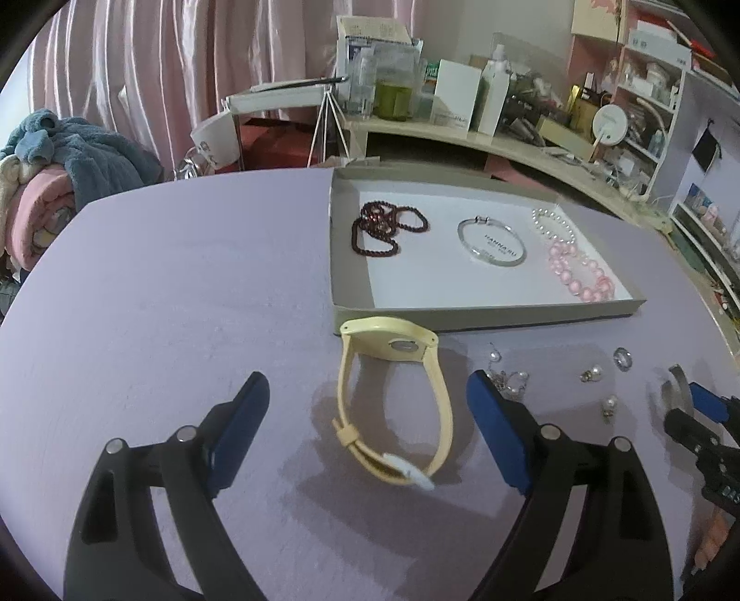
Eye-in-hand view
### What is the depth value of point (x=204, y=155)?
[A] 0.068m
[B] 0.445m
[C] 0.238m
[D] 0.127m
B

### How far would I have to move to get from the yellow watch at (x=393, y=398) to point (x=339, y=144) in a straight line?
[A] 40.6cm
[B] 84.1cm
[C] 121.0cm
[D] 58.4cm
D

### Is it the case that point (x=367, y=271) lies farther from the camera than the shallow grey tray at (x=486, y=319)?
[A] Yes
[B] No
A

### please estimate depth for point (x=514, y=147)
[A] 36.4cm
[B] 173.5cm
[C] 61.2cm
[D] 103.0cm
C

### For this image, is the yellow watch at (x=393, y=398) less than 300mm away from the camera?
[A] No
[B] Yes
B

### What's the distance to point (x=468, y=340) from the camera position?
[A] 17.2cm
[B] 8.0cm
A

